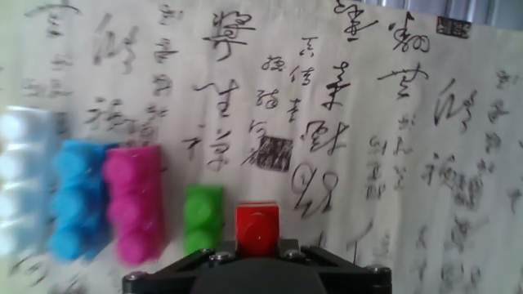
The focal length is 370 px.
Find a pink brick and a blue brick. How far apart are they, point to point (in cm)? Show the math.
Pink brick: pixel (133, 163), depth: about 27.2 cm
Blue brick: pixel (80, 237), depth: about 28.2 cm
Difference in the image plane: about 7.1 cm
Depth difference = 28.2 - 27.2 = 1.0 cm
Straight-line distance = sqrt(difference in the image plane^2 + depth difference^2) = sqrt(7.1^2 + 1.0^2) = 7.2 cm
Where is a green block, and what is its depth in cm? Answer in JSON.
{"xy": [202, 207], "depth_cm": 29.7}
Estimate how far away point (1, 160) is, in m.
0.288
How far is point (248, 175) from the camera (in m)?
0.334
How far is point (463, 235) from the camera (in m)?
0.350
